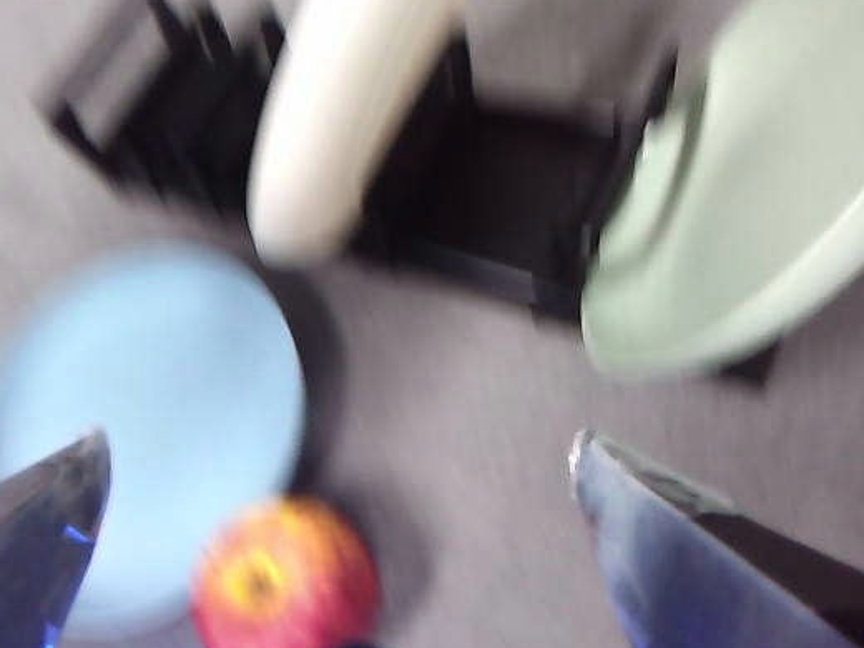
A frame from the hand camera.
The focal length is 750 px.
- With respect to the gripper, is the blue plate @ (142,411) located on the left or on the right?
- Left.
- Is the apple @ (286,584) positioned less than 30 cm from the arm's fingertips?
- Yes.
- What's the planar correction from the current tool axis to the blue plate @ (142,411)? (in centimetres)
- Left: 11.0 cm, down: 12.8 cm.
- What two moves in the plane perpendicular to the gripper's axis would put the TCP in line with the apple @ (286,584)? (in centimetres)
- Left: 2.1 cm, down: 12.2 cm.
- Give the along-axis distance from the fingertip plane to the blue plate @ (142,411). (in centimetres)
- 24.6 cm.
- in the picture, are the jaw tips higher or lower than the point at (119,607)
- Higher.
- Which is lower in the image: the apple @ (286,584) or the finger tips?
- The apple @ (286,584).
